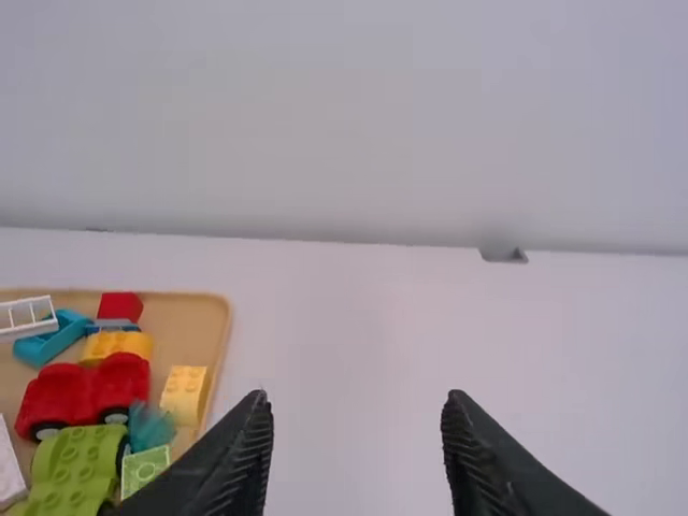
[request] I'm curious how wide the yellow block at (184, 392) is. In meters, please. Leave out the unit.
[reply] 0.036
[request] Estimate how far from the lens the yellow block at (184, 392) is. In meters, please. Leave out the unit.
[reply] 0.360
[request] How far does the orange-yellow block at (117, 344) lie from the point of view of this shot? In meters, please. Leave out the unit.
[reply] 0.391
